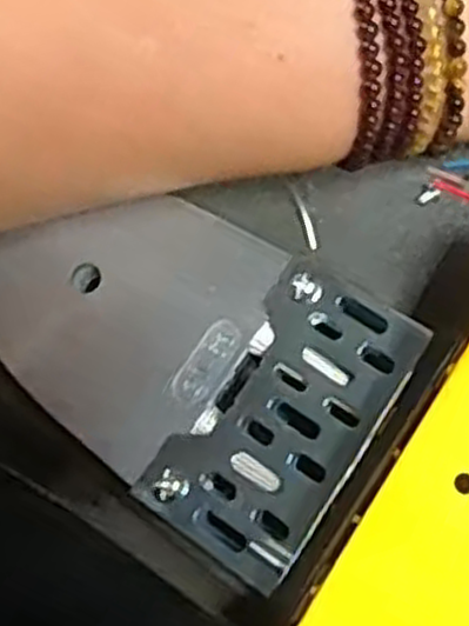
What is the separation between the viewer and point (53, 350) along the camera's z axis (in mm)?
243

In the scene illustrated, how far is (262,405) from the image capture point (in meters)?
0.23

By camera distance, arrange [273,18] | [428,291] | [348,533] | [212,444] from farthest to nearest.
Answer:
[428,291]
[212,444]
[348,533]
[273,18]

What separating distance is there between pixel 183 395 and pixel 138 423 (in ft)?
0.04

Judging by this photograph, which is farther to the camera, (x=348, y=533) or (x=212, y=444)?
(x=212, y=444)

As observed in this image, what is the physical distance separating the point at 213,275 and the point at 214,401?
34mm

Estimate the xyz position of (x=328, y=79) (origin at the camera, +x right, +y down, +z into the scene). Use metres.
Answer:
(0.020, -0.050, 0.178)

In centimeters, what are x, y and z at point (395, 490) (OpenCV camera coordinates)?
(3.7, 4.0, 20.3)

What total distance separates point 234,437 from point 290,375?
0.069 ft

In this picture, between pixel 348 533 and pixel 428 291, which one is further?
pixel 428 291

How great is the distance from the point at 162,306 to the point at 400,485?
3.19 inches

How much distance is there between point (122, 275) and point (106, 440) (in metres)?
0.04

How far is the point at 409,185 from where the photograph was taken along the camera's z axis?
0.26m

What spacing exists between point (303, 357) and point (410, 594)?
6.2 cm

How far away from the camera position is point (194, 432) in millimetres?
231

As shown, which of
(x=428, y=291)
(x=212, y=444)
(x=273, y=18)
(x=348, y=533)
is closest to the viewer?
(x=273, y=18)

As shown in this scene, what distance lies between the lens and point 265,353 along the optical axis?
232 mm

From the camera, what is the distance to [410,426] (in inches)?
8.02

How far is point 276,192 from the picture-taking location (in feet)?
0.86

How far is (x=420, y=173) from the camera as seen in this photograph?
25.9 cm

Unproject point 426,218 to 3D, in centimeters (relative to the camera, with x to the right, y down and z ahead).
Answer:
(5.8, -2.9, 25.7)

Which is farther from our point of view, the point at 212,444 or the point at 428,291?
the point at 428,291

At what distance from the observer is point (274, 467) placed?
224 millimetres
